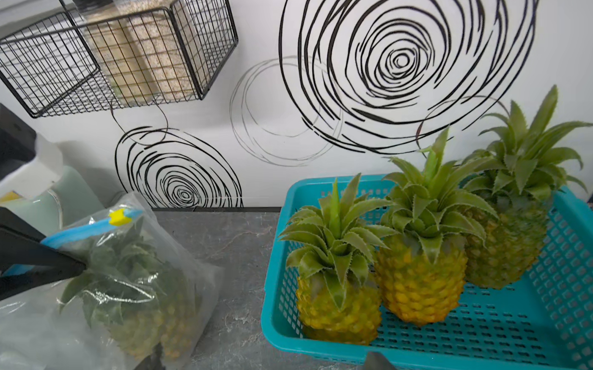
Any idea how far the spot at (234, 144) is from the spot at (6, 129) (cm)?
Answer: 42.0 cm
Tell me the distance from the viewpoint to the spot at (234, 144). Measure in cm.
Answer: 55.7 cm
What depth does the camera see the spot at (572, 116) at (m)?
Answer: 0.445 m
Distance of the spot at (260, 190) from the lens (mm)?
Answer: 617 mm
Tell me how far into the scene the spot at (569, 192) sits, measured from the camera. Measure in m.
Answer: 0.379 m
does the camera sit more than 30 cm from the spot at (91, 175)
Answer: yes
